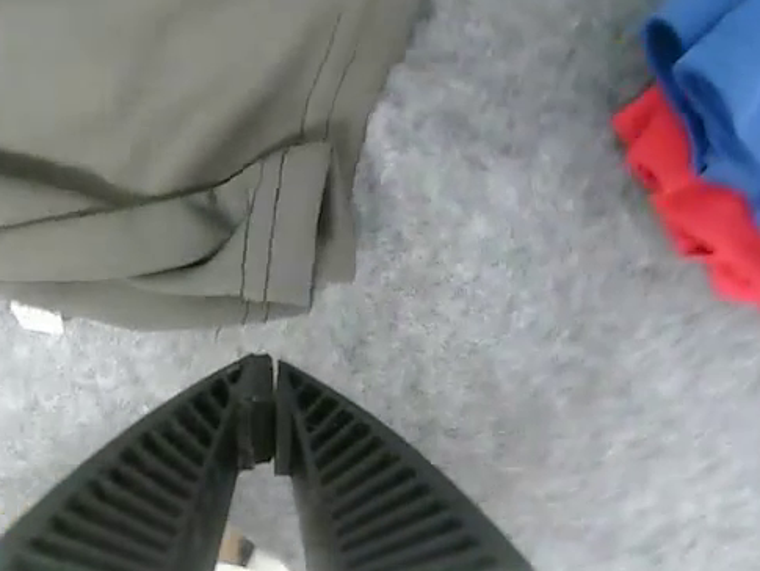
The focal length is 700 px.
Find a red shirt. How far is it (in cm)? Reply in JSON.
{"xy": [713, 223], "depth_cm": 19.4}
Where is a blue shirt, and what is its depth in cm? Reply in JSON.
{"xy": [745, 36], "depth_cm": 15.5}
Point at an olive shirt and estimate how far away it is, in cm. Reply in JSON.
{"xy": [72, 76], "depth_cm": 20.0}
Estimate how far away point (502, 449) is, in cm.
22.3
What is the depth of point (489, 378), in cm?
21.9
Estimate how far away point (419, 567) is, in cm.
8.3
